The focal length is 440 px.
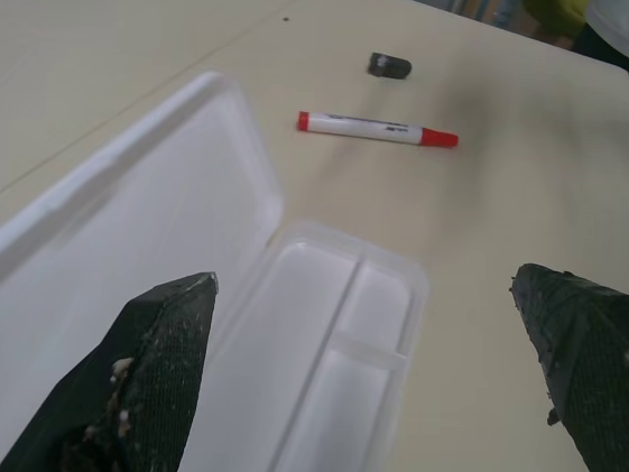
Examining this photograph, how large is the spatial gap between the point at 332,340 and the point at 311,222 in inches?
3.23

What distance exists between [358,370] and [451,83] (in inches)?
12.97

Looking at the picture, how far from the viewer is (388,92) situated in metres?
0.404

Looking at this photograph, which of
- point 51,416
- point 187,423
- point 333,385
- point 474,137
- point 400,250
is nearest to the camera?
point 51,416

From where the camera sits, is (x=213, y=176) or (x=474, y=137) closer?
(x=213, y=176)

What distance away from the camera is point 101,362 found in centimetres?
6.4

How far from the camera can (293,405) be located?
19.3 centimetres

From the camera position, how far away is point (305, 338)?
0.706ft

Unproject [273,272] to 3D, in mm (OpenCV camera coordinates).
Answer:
(-22, 20, 239)

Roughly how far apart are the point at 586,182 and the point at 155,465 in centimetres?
38.0

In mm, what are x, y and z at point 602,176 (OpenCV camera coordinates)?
(237, -49, 356)

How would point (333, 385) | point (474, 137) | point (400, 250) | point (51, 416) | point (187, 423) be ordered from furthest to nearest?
1. point (474, 137)
2. point (400, 250)
3. point (333, 385)
4. point (187, 423)
5. point (51, 416)

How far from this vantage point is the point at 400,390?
21.0 centimetres

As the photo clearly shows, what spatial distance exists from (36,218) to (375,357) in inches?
6.00

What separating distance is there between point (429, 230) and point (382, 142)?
95 mm

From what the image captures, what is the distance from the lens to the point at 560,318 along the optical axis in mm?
82

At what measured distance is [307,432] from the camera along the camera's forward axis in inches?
7.42

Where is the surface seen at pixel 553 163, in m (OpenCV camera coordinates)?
(0.198, -0.060, 0.361)

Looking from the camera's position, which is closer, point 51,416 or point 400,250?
point 51,416

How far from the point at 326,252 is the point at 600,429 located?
191 millimetres

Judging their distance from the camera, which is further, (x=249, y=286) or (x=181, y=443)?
(x=249, y=286)

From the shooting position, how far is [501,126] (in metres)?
0.390

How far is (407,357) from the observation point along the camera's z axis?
22.2 cm
